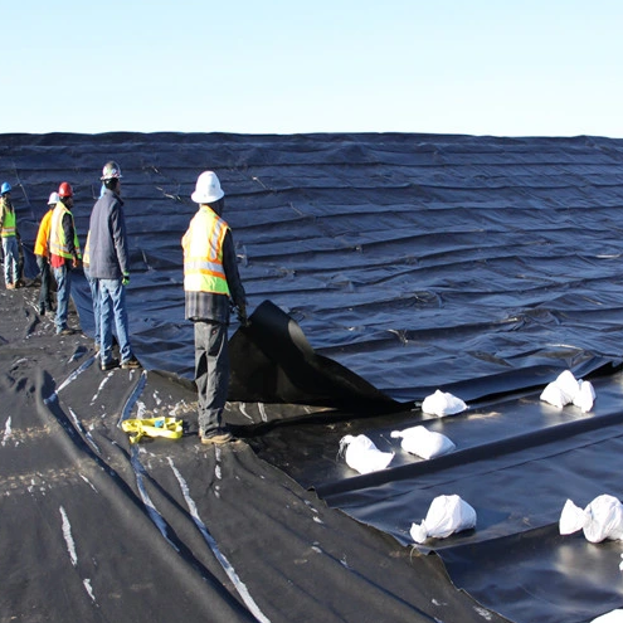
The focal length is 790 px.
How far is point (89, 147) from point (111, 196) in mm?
6224

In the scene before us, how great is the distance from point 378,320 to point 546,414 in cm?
246

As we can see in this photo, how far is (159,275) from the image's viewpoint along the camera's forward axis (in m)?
8.72

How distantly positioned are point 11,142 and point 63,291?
5.12 meters

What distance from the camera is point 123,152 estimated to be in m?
11.6

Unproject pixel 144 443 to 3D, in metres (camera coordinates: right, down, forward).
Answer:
(-0.92, 0.73, 4.36)

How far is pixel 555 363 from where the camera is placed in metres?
5.77

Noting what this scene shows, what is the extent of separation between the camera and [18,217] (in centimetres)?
974

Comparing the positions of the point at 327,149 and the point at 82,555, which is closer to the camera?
the point at 82,555

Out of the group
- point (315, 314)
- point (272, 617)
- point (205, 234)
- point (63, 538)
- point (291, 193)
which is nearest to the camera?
point (272, 617)

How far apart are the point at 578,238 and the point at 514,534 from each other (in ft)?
28.8

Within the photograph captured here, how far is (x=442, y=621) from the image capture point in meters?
2.62

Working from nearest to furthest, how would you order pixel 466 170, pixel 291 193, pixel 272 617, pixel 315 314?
pixel 272 617 < pixel 315 314 < pixel 291 193 < pixel 466 170

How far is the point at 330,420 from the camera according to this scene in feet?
15.2

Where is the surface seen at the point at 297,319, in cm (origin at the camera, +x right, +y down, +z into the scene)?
(-12, 7, 700)

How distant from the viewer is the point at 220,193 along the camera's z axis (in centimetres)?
444

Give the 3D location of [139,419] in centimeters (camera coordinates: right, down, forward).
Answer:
(-101, 63, 465)

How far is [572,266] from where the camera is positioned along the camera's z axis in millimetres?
9677

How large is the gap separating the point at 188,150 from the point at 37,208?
2860 mm

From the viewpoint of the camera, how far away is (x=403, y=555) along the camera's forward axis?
3.07 m

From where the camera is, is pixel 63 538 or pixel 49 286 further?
pixel 49 286

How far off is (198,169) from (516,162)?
615cm
